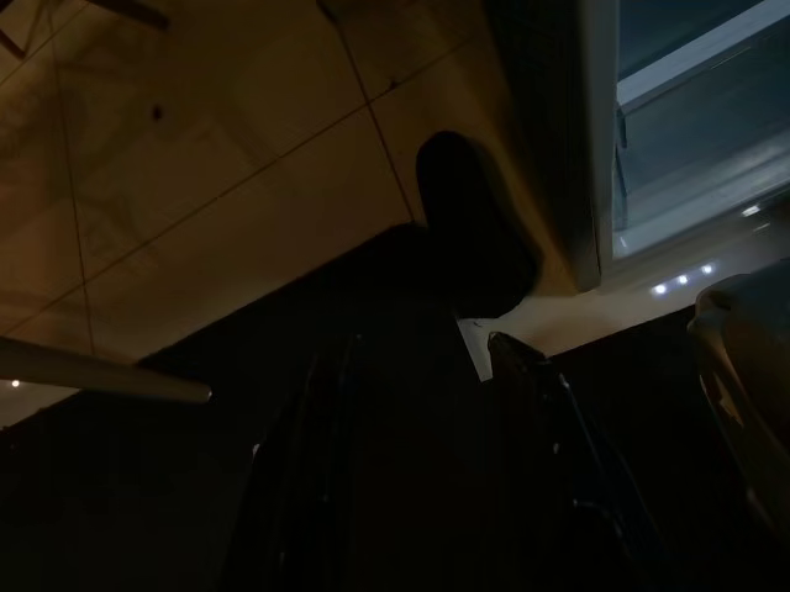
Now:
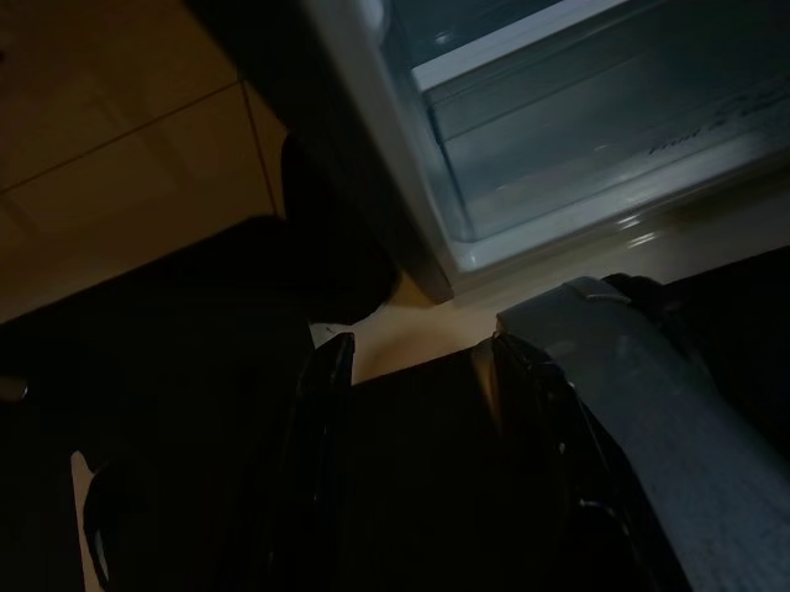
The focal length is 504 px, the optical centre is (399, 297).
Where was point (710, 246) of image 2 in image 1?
out of view
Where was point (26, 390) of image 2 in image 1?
[210, 393]
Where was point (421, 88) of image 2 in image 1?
[621, 102]
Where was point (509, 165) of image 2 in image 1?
[666, 154]
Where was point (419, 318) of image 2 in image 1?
[565, 307]
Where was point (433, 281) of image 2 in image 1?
[588, 271]
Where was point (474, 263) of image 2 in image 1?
[626, 250]
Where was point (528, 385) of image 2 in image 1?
on the gripper
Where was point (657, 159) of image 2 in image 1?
out of view
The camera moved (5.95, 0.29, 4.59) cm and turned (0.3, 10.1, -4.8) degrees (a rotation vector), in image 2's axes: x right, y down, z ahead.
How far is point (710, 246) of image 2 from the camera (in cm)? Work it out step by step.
In image 1: out of view, so can't triangulate
Depth by eye ≈ 45.9 cm
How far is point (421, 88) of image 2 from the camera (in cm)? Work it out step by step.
In image 1: (621, 102)
Lens distortion: small
Without the rotation = (621, 102) rotated by (-0.3, -10.1, 4.8) degrees = (535, 131)
Shift in x = 535 − 421 = 114 px
Pixels from centre = 535 − 399 = 136 px
Depth = (focal length × move right − pixels from centre × move ahead) ÷ shift = (504 × 5.95 − 136 × 4.59) ÷ 114 = (2998.8 − 624.24) ÷ 114 = 2374.56 ÷ 114 = 20.8 cm
